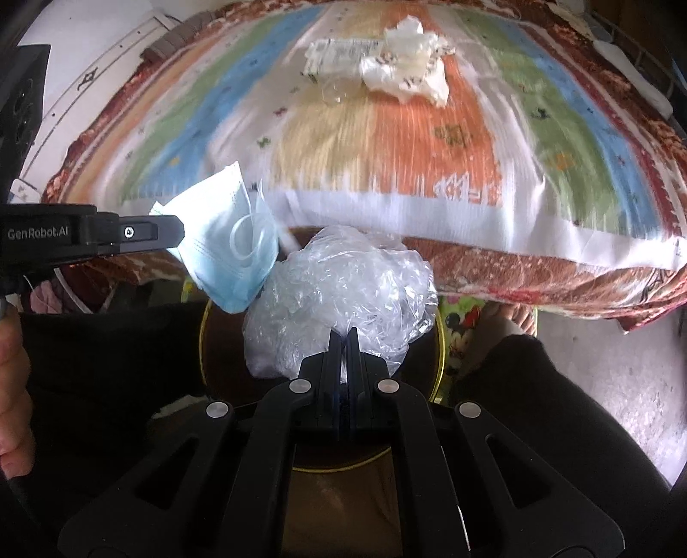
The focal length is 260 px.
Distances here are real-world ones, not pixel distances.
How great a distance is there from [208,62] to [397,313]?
0.752 meters

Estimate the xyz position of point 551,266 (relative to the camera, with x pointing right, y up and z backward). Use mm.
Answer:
(220, 5, -212)

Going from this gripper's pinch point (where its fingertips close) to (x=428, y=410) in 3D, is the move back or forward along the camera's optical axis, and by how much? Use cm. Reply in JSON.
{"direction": "back", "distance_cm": 6.4}

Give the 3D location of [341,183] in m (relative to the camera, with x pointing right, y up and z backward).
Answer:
(0.001, 0.080, -0.232)

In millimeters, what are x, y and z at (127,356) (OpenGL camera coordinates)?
(-244, -98, -216)

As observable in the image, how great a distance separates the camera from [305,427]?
66 millimetres

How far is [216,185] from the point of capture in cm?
13.7

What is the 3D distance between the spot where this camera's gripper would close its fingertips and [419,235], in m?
0.150

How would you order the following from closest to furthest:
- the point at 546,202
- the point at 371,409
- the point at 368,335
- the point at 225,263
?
the point at 371,409
the point at 368,335
the point at 225,263
the point at 546,202

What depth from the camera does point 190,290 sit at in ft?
1.869

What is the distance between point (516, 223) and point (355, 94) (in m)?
0.231

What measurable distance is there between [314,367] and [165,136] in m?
0.446

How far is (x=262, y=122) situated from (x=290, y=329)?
25.9 cm

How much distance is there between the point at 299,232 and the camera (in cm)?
27.0

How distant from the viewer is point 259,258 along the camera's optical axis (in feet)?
0.502

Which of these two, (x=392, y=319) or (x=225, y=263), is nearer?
(x=392, y=319)

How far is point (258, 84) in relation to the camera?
1.066 feet

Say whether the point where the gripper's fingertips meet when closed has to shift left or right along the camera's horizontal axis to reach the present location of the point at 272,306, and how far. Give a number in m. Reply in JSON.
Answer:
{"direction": "left", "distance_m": 0.036}

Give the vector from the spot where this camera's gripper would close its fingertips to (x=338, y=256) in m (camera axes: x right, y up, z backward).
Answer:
(-0.002, 0.044, -0.003)

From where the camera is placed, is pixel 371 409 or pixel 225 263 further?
pixel 225 263

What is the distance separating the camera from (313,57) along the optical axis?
10.62 inches

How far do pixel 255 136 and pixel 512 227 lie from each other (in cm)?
28.3

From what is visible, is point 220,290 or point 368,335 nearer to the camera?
point 368,335

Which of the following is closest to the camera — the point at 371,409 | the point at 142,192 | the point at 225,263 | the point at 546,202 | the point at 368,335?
the point at 371,409

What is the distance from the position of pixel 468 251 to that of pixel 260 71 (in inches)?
17.17

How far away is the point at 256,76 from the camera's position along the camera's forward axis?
344mm

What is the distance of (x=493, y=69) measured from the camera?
27.4 centimetres
